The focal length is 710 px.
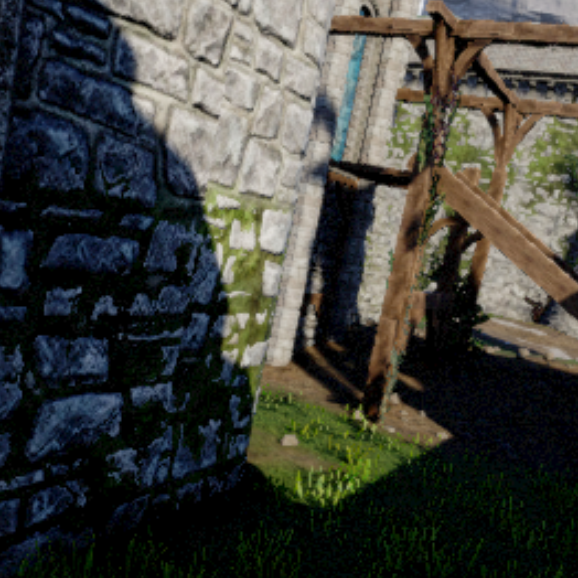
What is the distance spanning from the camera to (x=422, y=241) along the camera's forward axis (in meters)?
14.0

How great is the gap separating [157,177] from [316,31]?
3.11 m

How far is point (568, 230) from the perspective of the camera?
39010 millimetres

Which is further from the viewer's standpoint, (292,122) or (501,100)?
(501,100)

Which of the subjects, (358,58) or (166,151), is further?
(358,58)

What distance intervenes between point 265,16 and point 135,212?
2671 millimetres

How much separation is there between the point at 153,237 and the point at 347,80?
12771 millimetres

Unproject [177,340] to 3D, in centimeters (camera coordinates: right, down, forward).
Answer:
(-116, 57, 745)

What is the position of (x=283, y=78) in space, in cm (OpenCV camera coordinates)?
(-5, -233, 815)

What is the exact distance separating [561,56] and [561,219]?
28.7 ft

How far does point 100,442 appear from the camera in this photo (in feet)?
22.1

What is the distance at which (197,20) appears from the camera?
6.74 m

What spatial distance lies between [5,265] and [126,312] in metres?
1.46

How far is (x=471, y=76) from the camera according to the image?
1643 inches

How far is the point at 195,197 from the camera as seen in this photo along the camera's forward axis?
7225 mm

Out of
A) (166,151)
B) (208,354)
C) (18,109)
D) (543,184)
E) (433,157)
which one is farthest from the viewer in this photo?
(543,184)

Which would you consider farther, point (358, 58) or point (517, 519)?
point (358, 58)

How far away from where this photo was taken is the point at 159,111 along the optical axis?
6547 millimetres

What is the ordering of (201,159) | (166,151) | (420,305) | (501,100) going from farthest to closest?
(501,100), (420,305), (201,159), (166,151)

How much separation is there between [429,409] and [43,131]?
11908mm

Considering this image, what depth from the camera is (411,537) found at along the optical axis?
26.7 feet

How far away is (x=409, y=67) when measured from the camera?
4352 centimetres

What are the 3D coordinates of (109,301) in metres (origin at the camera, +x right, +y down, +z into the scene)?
(-1.62, 0.13, 6.45)
